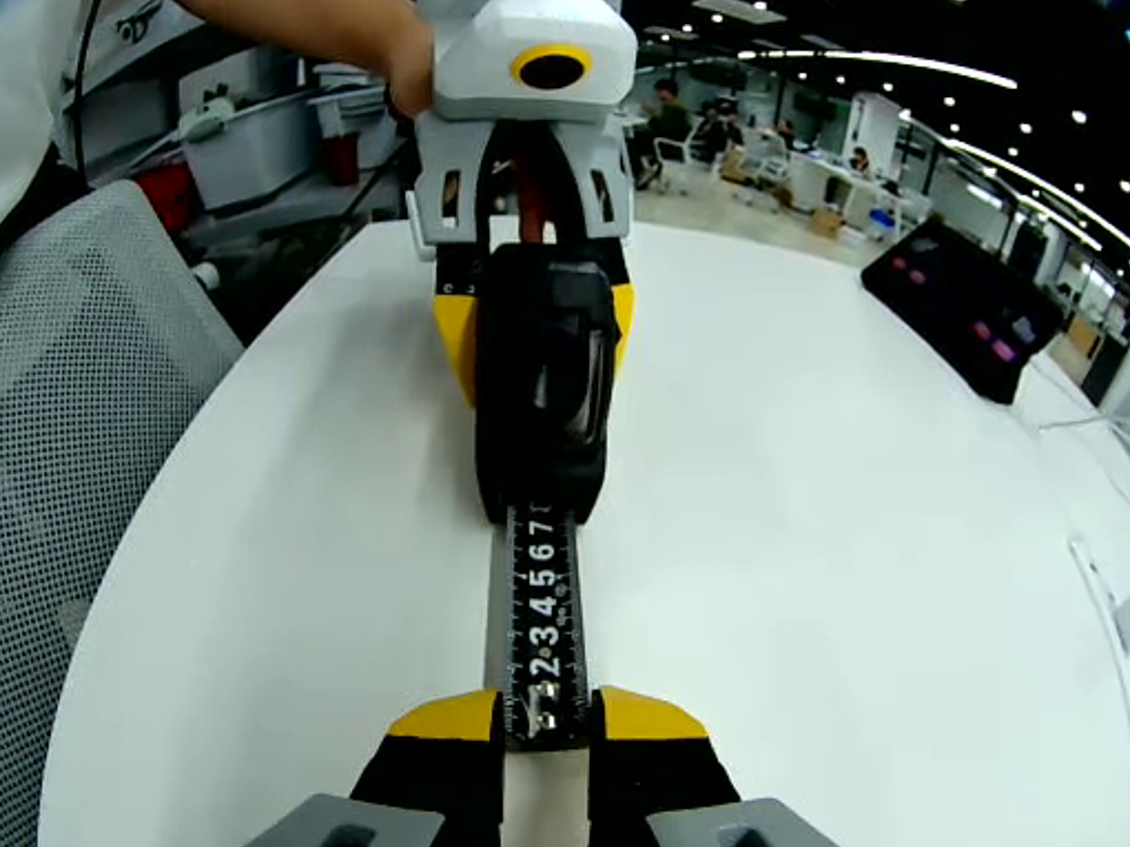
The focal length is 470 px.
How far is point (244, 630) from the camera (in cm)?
13.7
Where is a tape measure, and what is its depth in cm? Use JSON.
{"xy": [546, 679], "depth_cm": 11.2}
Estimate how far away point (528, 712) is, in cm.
10.5
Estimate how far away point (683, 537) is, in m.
0.181
